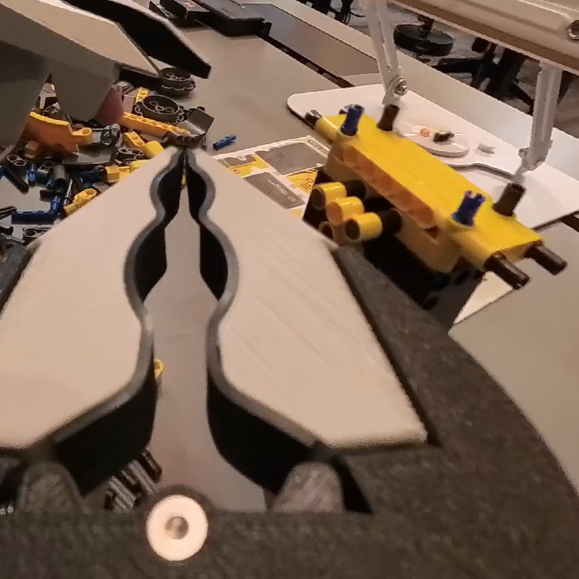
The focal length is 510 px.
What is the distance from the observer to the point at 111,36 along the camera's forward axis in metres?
0.149

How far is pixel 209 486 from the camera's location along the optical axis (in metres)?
0.202

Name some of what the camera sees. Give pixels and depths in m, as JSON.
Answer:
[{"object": "model", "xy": [427, 201], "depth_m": 0.150}]

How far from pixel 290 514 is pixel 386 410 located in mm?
22

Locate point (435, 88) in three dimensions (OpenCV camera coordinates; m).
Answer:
(0.157, -0.233, 0.586)

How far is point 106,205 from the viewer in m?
0.101

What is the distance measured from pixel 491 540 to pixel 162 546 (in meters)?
0.035

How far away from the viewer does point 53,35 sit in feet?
0.467

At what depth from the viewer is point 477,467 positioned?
7.2 cm

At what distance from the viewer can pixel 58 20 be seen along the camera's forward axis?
143 mm

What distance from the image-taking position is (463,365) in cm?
8.4

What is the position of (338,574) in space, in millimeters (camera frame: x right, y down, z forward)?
(3, 26, 56)

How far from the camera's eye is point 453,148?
1.464 feet
